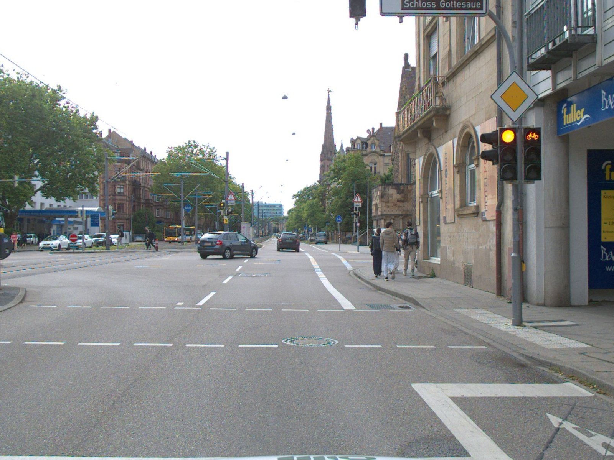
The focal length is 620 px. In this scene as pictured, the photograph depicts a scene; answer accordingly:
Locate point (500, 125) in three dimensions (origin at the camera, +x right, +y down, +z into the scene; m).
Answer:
(4.19, -2.16, 13.49)

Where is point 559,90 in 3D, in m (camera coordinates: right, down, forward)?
(4.95, -2.61, 12.25)

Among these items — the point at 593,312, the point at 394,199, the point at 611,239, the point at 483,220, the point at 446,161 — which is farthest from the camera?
the point at 394,199

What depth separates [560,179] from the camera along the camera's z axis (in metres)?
12.2

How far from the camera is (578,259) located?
1240cm

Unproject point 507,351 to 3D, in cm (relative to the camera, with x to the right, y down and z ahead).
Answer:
(254, 147, 789)

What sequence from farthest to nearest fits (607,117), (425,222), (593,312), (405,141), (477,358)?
(405,141) → (425,222) → (593,312) → (607,117) → (477,358)

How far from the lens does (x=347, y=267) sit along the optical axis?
2745cm

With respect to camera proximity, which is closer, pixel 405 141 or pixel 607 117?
pixel 607 117

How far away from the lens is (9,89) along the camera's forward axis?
63586mm

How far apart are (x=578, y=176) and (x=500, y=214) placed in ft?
5.95

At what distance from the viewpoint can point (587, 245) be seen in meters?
12.4

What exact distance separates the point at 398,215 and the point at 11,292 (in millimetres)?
61581

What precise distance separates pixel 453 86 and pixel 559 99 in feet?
17.8

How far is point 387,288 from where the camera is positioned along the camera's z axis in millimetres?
17166

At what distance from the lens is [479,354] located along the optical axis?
763cm

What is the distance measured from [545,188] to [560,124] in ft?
4.01

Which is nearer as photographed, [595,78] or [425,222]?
[595,78]

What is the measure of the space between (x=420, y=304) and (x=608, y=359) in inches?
245

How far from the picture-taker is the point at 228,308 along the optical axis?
12080 mm

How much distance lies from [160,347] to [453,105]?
12.2 metres

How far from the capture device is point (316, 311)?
1186 cm

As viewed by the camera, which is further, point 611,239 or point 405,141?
point 405,141
